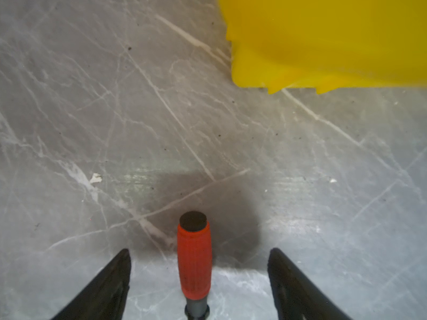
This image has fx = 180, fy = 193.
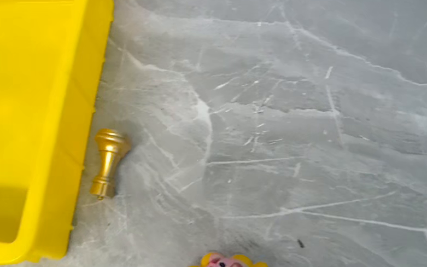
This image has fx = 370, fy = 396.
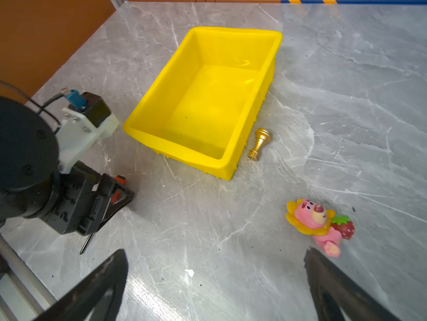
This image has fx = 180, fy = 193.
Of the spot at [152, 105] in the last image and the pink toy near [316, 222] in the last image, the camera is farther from the spot at [152, 105] in the last image.
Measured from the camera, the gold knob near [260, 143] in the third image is 276 mm away.
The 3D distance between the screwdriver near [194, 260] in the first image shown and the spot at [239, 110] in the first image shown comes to 78 mm.
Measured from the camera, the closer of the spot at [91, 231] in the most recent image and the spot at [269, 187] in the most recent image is the spot at [91, 231] in the most recent image.
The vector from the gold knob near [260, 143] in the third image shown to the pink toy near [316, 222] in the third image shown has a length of 125 mm.
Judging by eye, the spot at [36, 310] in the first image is 121 mm from the camera.
